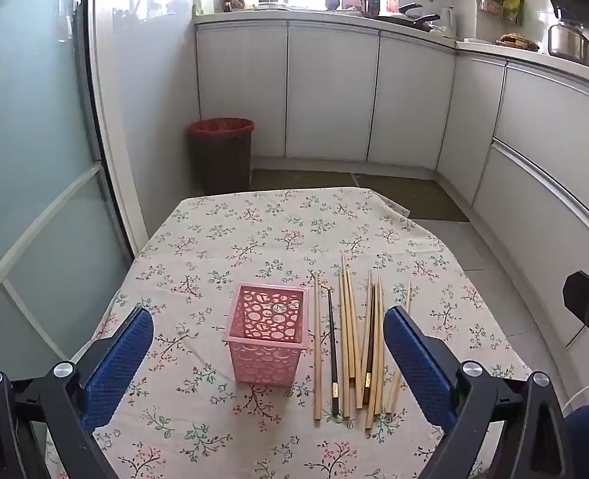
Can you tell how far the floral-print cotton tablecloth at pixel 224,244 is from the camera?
0.516 m.
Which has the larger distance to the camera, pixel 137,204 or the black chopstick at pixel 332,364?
Pixel 137,204.
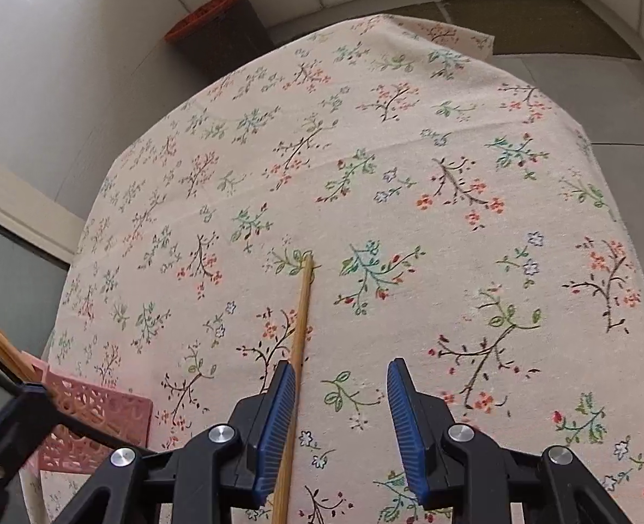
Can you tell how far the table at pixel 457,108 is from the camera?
0.227 m.
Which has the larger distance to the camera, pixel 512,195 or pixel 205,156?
Pixel 205,156.
